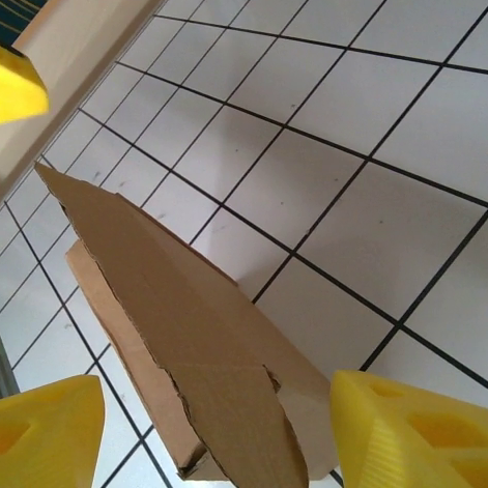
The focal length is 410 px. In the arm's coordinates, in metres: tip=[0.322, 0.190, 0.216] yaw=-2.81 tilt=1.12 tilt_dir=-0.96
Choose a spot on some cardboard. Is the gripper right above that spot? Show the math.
Cardboard: at (234, 400)
Going straight down, the gripper lands at: (296, 427)
Error right in the image ~ -0.010 m
Error up in the image ~ 0.005 m
Image right, in the arm's axes = (cos(yaw), sin(yaw)) = (cos(-2.81), sin(-2.81)) = (-0.946, -0.326)
Image up, in the arm's axes = (-sin(yaw), cos(yaw)) = (0.326, -0.946)
Move = error right * image right + error up * image up = -0.010 * (-0.946, -0.326) + 0.005 * (0.326, -0.946) = (0.011, -0.001) m
Target = tip + move = (0.322, 0.190) + (0.011, -0.001) = (0.333, 0.189) m
Length of the move = sqrt(0.011**2 + (-0.001)**2) = 0.011 m
Lined up (within 0.02 m)? 0.011 < 0.02, so yes
